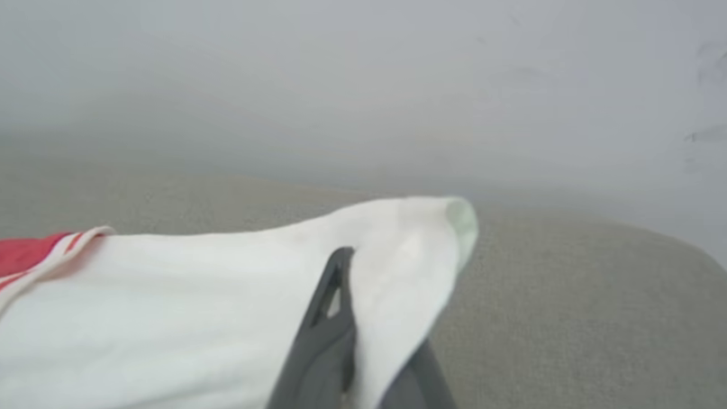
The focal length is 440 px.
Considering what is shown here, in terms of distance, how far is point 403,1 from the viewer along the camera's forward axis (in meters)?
0.42

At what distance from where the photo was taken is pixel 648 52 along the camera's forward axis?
1.401 ft

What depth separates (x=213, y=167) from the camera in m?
0.60

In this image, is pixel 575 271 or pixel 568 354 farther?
pixel 575 271

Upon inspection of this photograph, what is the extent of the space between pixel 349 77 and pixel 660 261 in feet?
1.18

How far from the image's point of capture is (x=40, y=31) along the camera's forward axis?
0.49 meters

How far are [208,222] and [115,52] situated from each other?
244 millimetres

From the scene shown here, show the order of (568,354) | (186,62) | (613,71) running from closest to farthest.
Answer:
(568,354) < (613,71) < (186,62)

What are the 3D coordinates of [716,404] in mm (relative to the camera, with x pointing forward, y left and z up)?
(309, -261, -147)

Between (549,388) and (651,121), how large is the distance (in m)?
0.33

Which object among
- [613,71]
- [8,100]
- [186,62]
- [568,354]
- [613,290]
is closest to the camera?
[568,354]

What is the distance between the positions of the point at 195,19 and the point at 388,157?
26.0 centimetres

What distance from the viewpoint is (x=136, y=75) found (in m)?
0.52

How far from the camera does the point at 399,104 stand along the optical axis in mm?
502

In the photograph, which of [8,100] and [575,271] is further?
[8,100]

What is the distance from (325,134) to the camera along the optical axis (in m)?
0.54

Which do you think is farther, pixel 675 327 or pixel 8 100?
pixel 8 100

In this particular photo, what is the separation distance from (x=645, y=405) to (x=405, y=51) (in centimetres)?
37.3

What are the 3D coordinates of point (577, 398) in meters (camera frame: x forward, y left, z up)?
(0.305, -0.153, -0.139)

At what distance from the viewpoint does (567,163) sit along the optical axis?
20.71 inches

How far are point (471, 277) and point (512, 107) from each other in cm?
21.2

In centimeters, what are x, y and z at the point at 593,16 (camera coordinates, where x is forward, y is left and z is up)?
(41.3, -21.0, 17.2)

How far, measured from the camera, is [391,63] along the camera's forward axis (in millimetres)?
469
